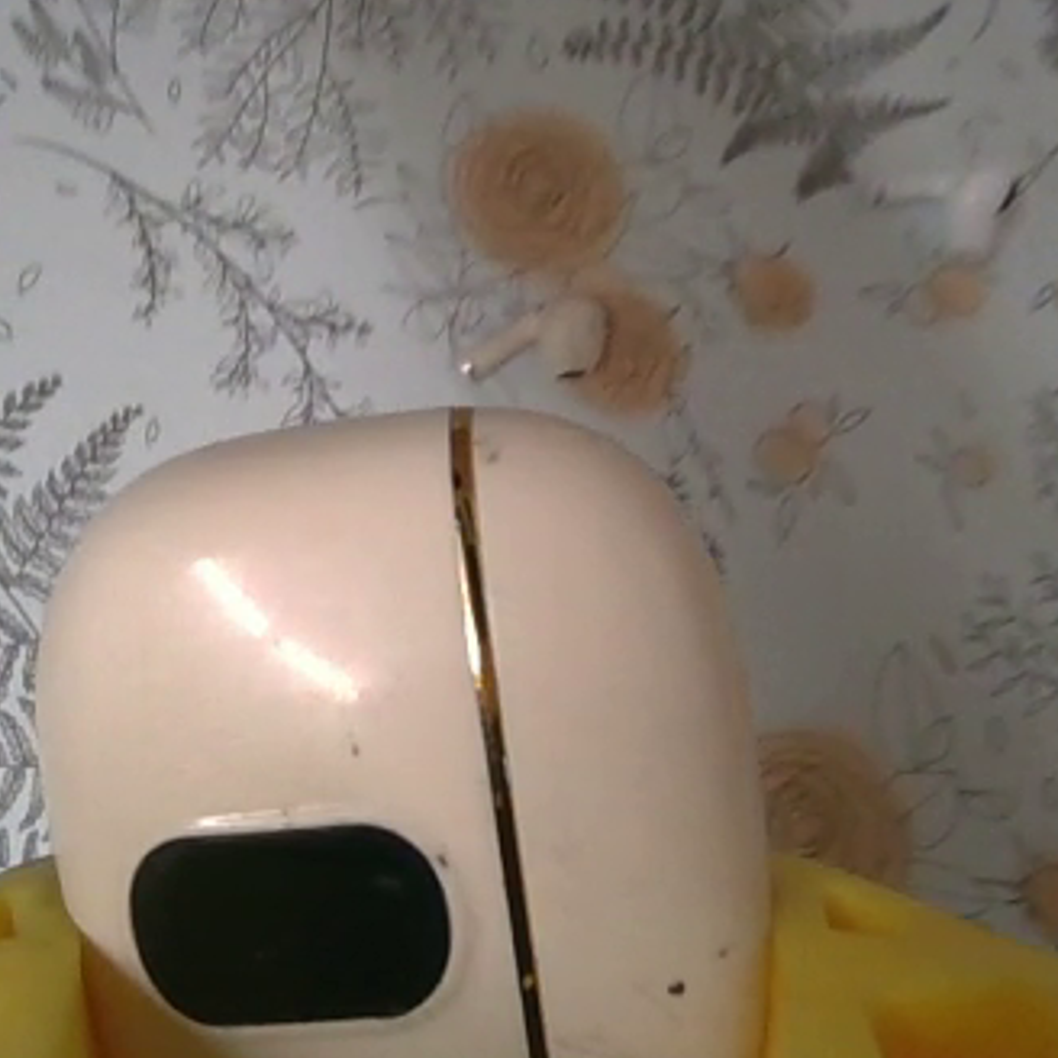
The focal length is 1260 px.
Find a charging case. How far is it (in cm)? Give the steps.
Position in the image: (401, 737)
Edges: (58, 866), (756, 785)
Apparent size = sqrt((756 - 58)^2 + (866 - 785)^2) = 703 px
Actual size: about 4.2 cm
Depth = focal length * actual size / apparent size = 1260 * 4.2 / 703 = 7.5 cm
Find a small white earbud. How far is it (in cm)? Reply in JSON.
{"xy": [572, 327], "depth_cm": 26.5}
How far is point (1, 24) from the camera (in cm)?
28.2
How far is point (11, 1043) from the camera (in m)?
0.068
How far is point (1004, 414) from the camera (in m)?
0.281
